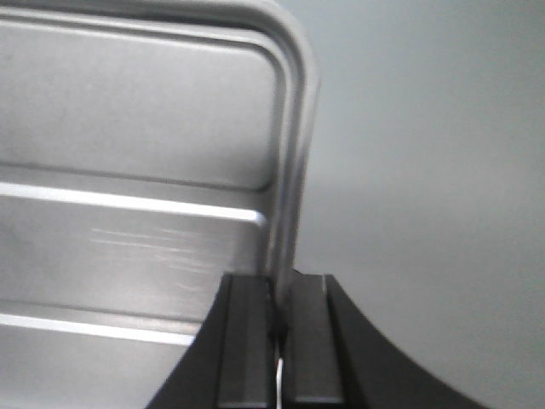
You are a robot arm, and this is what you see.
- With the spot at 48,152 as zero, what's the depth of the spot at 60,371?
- 24mm
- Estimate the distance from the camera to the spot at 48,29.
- 108mm
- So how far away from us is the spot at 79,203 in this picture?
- 122mm
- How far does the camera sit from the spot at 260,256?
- 121mm
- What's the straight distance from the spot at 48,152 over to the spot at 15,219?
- 24mm
